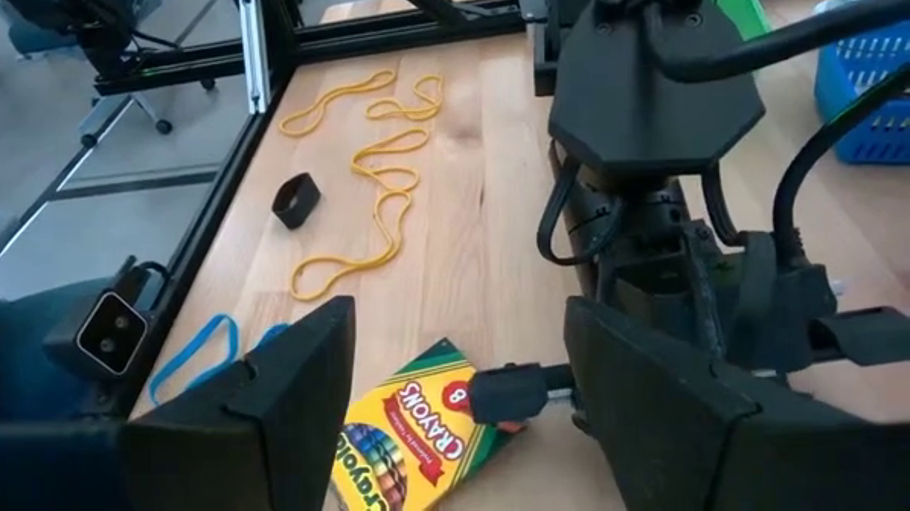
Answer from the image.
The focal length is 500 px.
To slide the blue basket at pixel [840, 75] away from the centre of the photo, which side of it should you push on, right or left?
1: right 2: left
2
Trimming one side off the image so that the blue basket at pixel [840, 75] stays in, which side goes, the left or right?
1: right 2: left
2
